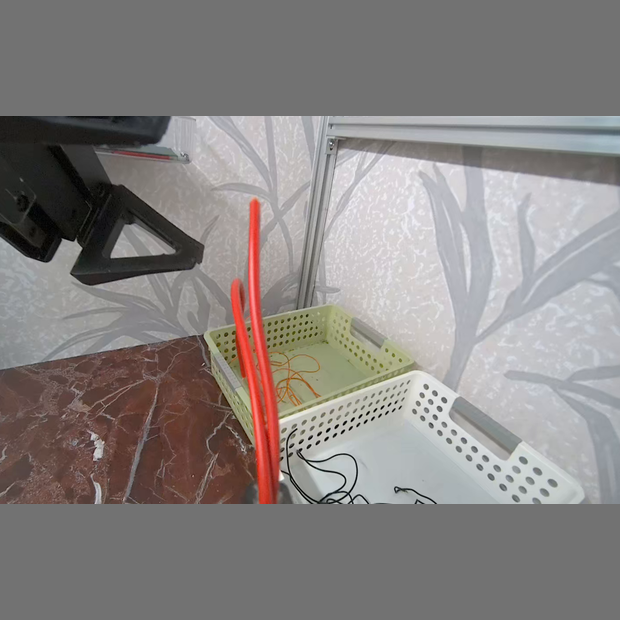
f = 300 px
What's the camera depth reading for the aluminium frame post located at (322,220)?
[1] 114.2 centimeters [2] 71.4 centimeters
2

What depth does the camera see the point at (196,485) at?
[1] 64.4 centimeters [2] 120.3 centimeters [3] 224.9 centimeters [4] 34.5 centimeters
4

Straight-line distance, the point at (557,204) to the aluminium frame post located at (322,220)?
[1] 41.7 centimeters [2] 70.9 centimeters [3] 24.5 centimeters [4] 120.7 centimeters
1

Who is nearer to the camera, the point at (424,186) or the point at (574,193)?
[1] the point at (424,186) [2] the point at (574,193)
2

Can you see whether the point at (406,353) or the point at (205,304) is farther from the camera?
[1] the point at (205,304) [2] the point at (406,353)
1

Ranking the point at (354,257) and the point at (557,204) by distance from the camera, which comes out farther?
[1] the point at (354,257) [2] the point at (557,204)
1

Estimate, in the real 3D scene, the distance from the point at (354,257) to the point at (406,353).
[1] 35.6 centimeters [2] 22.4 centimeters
2

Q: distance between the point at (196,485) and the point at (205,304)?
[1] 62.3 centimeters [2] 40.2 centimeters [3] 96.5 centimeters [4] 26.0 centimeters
2

